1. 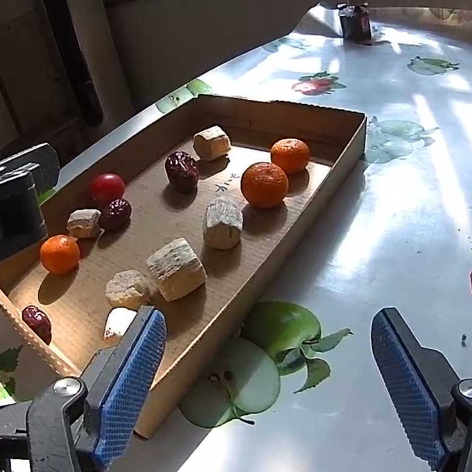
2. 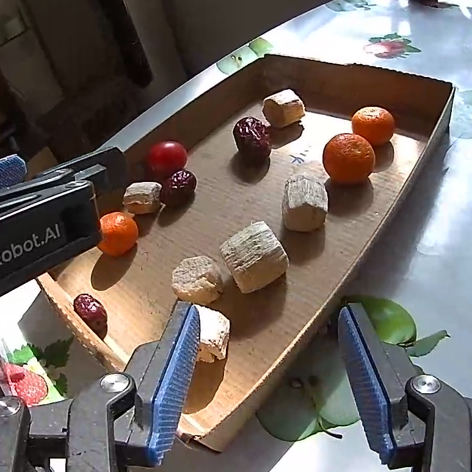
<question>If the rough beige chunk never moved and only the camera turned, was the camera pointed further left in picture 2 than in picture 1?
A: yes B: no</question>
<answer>A</answer>
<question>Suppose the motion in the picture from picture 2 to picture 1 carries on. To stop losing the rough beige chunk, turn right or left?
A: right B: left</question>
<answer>B</answer>
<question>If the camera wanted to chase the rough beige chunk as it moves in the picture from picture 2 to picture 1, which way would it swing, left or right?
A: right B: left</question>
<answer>B</answer>
